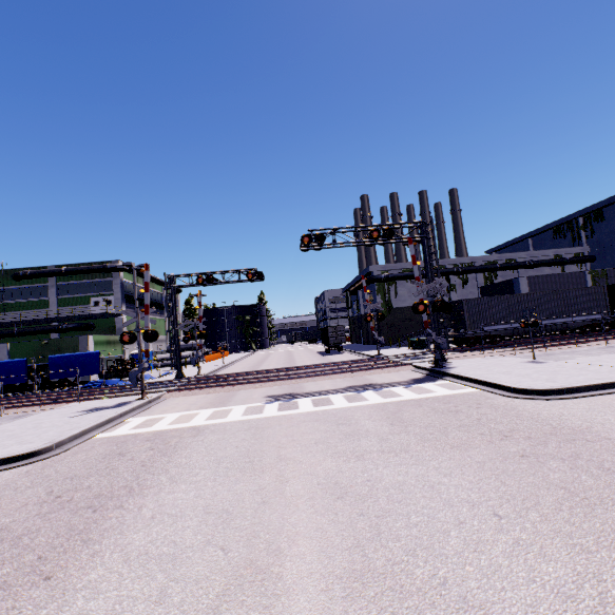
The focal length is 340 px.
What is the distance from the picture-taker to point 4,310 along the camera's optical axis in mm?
43422

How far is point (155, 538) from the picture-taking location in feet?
17.0

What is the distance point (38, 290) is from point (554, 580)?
55.9m

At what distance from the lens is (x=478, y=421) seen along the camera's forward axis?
9.17 meters

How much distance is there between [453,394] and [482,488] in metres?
7.83

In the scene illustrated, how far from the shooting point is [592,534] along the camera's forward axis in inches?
163

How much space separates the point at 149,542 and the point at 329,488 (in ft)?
9.84

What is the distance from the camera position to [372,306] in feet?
102

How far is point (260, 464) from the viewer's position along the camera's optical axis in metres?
7.75

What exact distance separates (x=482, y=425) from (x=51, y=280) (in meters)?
52.4

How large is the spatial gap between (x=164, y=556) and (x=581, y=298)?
33763 millimetres

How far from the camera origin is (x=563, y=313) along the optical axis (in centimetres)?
2719

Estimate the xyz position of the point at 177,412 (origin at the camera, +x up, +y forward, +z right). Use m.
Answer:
(-4.71, 15.03, -5.74)

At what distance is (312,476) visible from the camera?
22.3ft

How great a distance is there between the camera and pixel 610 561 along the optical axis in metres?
3.67

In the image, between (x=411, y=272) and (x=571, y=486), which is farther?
(x=411, y=272)

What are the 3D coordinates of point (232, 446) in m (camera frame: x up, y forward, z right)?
(-3.86, 9.31, -2.06)

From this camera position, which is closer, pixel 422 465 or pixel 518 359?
pixel 422 465

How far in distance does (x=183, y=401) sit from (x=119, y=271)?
109 ft

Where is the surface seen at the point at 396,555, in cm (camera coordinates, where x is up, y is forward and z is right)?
(-311, 417, 111)

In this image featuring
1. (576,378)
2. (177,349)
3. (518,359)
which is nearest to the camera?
(576,378)

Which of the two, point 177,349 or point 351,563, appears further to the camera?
point 177,349

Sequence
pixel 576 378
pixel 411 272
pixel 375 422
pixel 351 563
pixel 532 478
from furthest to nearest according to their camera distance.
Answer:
pixel 411 272 → pixel 576 378 → pixel 375 422 → pixel 532 478 → pixel 351 563
